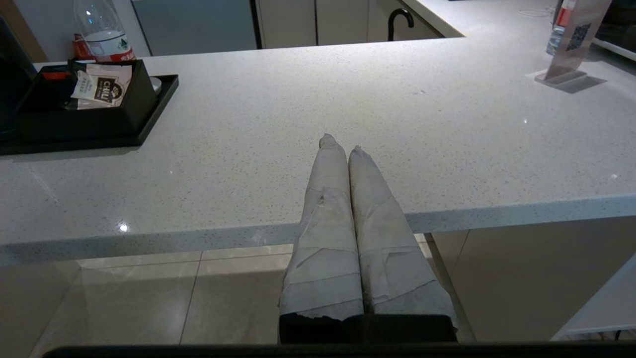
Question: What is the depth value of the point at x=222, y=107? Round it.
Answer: I'd estimate 57 cm.

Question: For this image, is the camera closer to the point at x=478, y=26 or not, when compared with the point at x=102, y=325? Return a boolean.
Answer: true

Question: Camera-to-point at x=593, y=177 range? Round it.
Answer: Its depth is about 40 cm.

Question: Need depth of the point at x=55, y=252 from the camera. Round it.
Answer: The point at x=55, y=252 sits about 37 cm away.

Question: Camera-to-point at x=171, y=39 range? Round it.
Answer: I'd estimate 193 cm.

